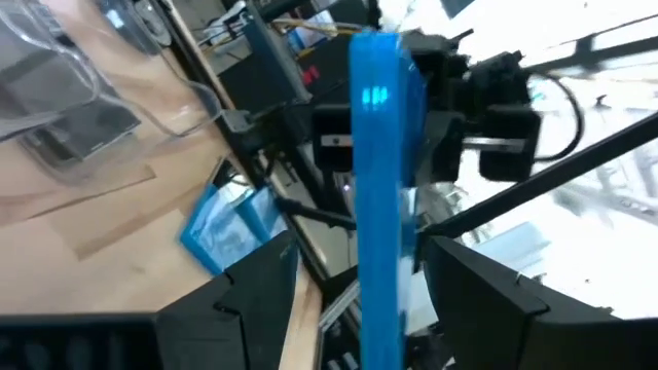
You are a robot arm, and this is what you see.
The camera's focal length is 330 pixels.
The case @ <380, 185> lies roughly 1.0 inches from the fingertips.
